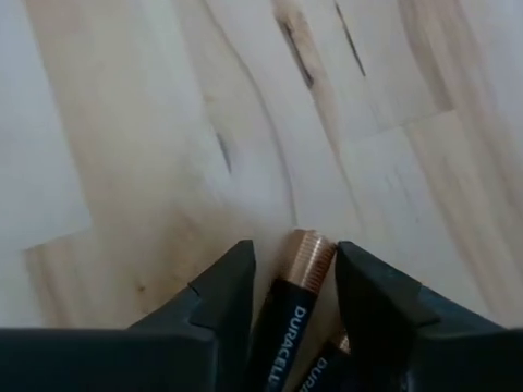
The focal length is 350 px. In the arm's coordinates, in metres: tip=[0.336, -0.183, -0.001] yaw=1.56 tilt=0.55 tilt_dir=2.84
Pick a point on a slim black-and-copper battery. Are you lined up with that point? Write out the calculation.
Slim black-and-copper battery: pixel (292, 294)
Spot straight below the gripper: (292, 257)
Offset right in the image ≈ -0.002 m
Offset up in the image ≈ -0.011 m
Image right, in the arm's axes = (cos(yaw), sin(yaw)) = (cos(1.56), sin(1.56)) = (0.011, 1.000)
Image up, in the arm's axes = (-sin(yaw), cos(yaw)) = (-1.000, 0.011)
Move = offset right · image right + offset up · image up = -0.002 · (0.011, 1.000) + (-0.011) · (-1.000, 0.011) = (0.011, -0.002) m
Goal = tip + move = (0.336, -0.183) + (0.011, -0.002) = (0.347, -0.185) m
Length of the move = √(0.011² + (-0.002)²) = 0.011 m
Lined up (within 0.02 m)? 0.011 < 0.02, so yes
